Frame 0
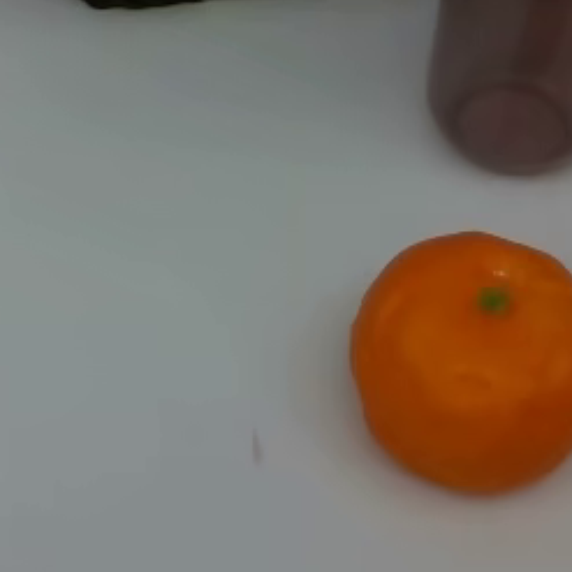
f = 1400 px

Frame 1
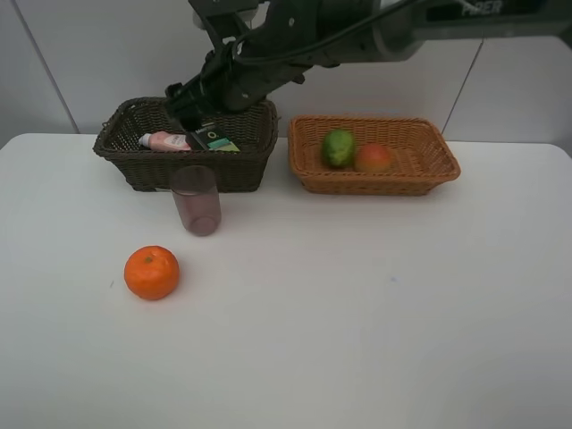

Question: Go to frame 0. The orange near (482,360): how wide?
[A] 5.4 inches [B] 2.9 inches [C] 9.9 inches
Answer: B

